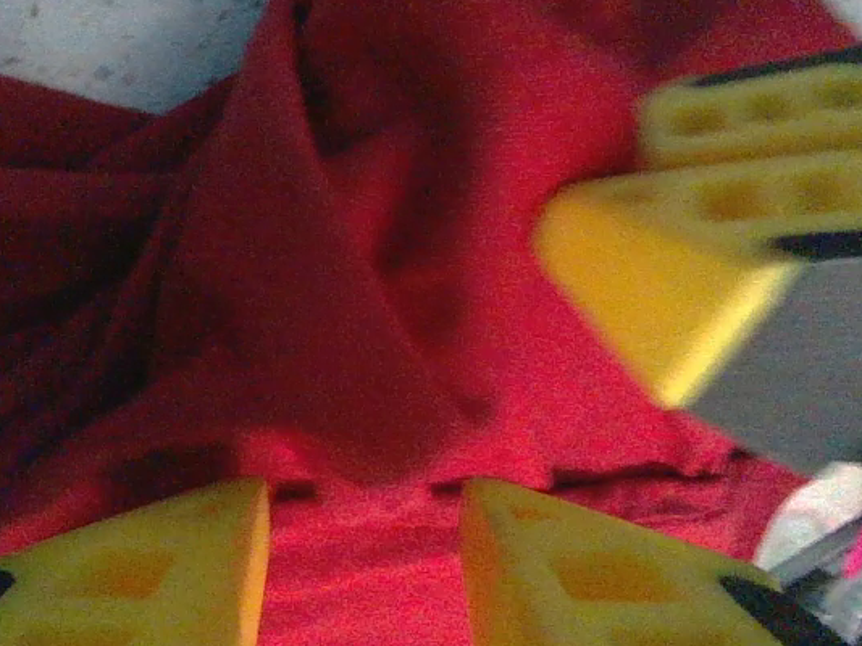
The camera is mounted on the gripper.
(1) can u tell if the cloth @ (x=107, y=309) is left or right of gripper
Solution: I'm going with left.
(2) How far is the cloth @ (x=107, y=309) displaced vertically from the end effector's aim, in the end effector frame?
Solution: A correction of 1.3 cm up.
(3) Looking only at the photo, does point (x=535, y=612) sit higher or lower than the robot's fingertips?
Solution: In the photo, point (x=535, y=612) appears lower than the robot's fingertips.
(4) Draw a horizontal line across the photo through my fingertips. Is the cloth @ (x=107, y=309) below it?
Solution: No.
